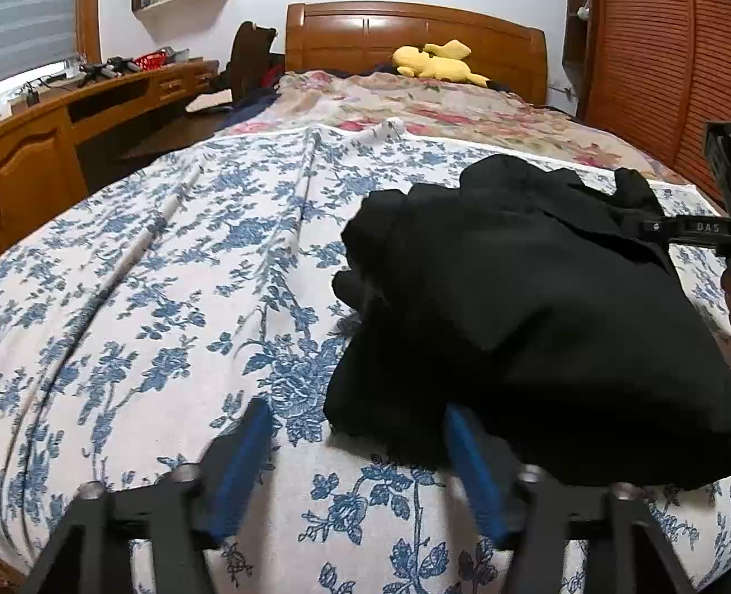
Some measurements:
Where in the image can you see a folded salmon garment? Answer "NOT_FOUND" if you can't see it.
NOT_FOUND

Which is further into the scene, the blue-flowered bedspread located at (171, 281) or the spot at pixel (428, 562)? Answer "NOT_FOUND" if you can't see it.
In this photo, of the blue-flowered bedspread located at (171, 281) and the spot at pixel (428, 562), the more distant one is the blue-flowered bedspread located at (171, 281).

Where in the image can you see a yellow plush toy? Answer "NOT_FOUND" if you can't see it.
(439, 63)

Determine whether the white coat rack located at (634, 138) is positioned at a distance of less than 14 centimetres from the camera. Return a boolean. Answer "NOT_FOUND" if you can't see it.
NOT_FOUND

how far away is the black garment located at (534, 309) from the spot at pixel (273, 491)
Answer "NOT_FOUND" if you can't see it.
The black garment located at (534, 309) lies at a distance from the spot at pixel (273, 491) of about 10.2 centimetres.

How far from the camera would you say the wooden headboard located at (411, 30) is? Answer "NOT_FOUND" if you can't see it.
The wooden headboard located at (411, 30) is at a depth of 132.6 centimetres.

